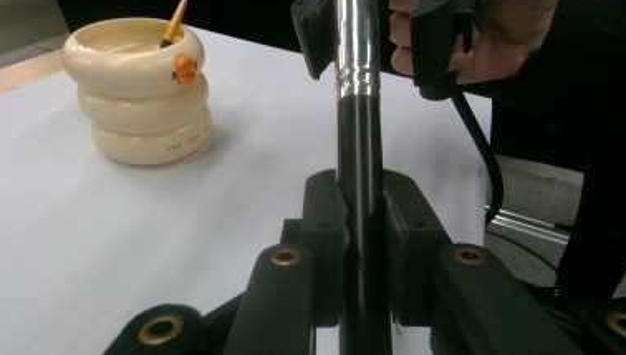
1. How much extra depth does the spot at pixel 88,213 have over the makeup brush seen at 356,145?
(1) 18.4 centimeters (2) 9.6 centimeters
(1)
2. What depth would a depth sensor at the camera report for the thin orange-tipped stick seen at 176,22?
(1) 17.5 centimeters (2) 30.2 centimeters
(2)
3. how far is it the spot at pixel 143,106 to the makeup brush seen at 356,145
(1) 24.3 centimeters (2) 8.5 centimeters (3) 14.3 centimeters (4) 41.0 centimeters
(1)
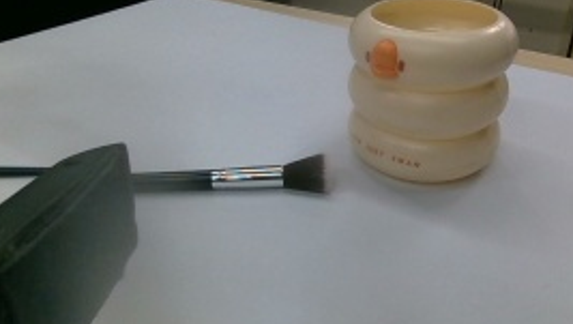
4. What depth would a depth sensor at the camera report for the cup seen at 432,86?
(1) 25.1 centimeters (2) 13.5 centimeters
(1)
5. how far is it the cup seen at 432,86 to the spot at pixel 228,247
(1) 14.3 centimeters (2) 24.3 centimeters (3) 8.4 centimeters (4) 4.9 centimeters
(1)
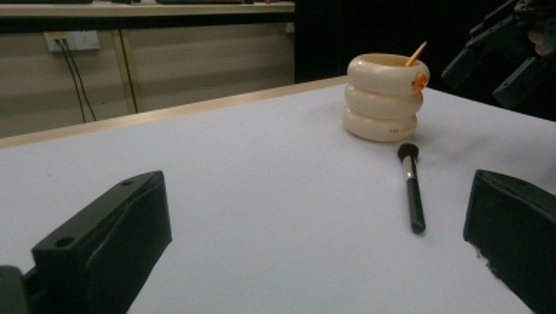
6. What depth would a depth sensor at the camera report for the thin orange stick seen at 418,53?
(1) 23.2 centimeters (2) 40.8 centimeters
(2)
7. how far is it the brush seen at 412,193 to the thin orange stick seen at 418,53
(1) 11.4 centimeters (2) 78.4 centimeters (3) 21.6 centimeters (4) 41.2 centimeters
(3)
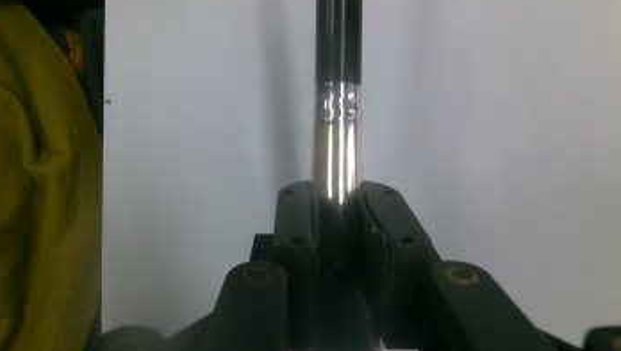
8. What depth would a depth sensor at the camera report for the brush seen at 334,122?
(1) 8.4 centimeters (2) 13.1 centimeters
(1)
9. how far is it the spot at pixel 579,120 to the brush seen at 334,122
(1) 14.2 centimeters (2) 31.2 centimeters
(1)
